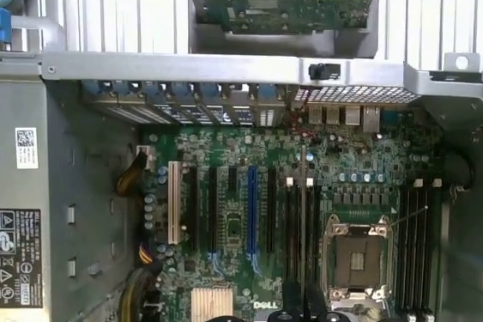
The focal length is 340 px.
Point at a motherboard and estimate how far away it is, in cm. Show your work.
Pixel: (313, 200)
Opposite edges: (144, 226), (433, 212)
Apparent size = √((433 - 144)² + (226 - 212)²) = 289 px
True size ≈ 31.2 cm
Distance = focal length × true size / apparent size = 340 × 31.2 / 289 = 36.7 cm
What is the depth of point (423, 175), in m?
0.367
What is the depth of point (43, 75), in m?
0.204
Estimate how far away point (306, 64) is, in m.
0.210
